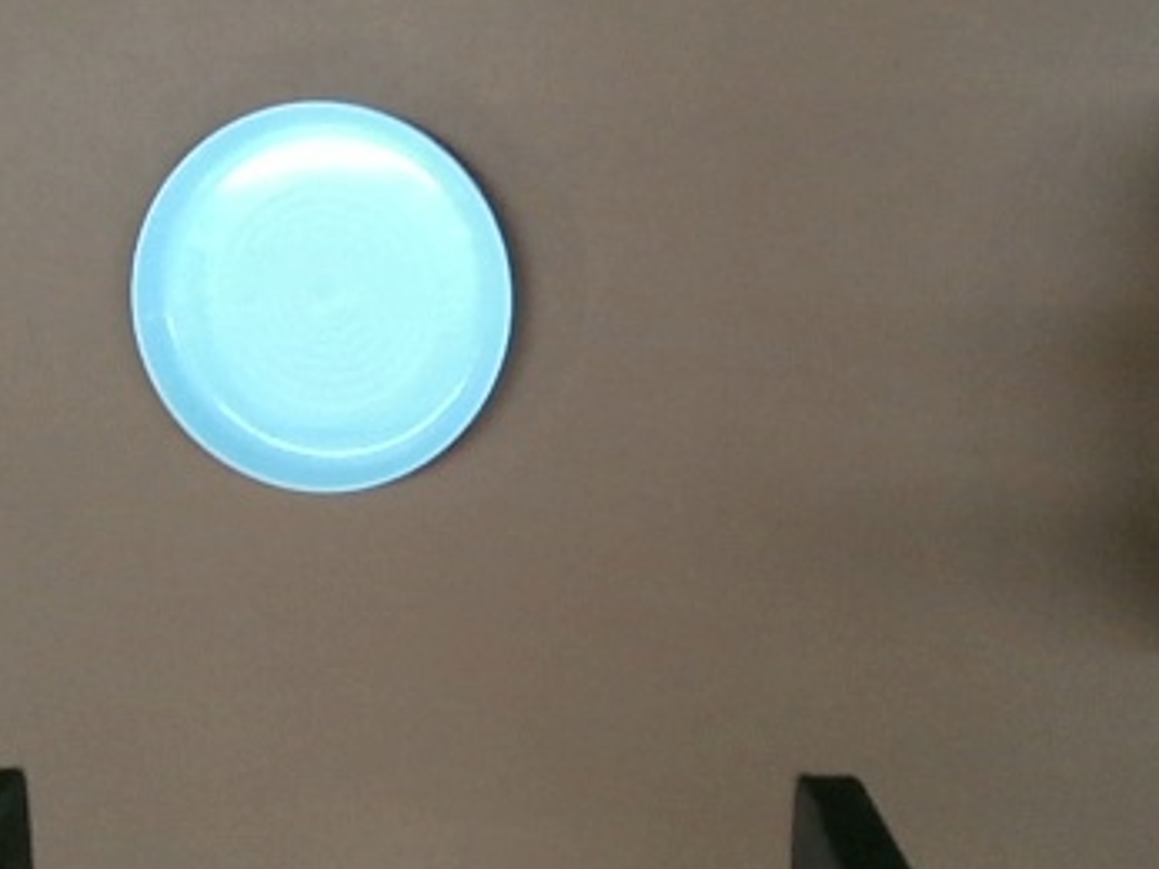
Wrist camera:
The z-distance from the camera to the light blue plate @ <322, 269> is 63 centimetres.
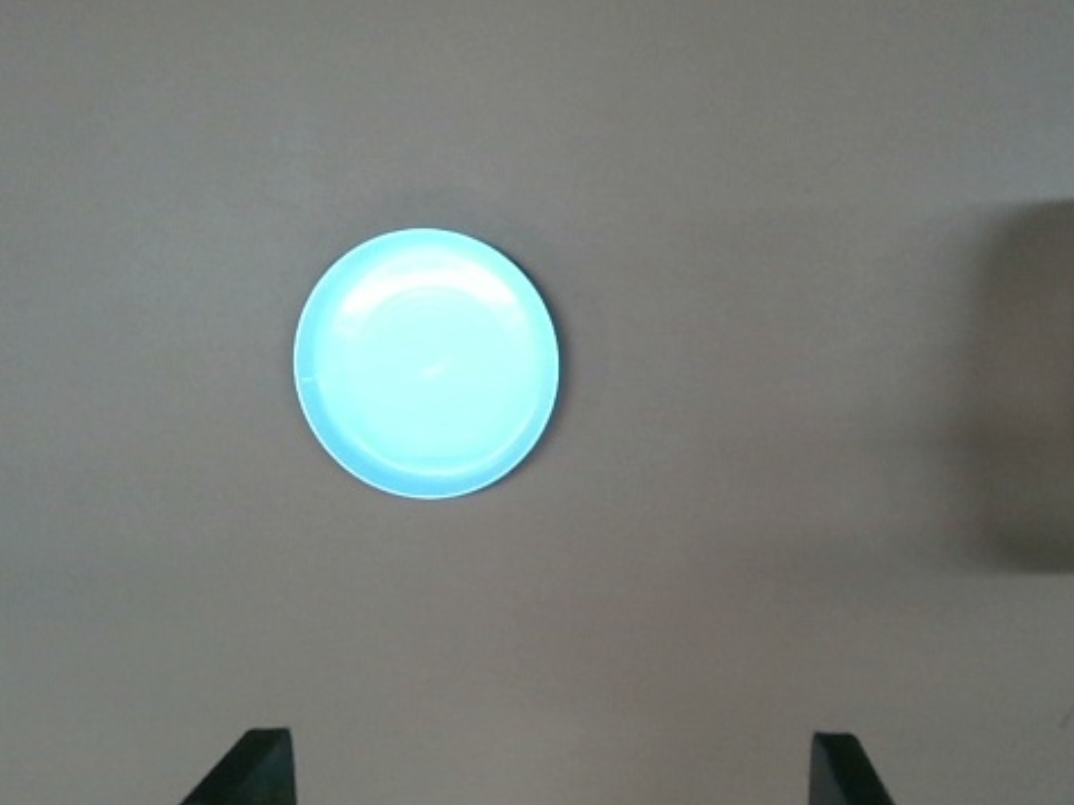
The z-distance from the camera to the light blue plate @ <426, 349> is 62 centimetres.
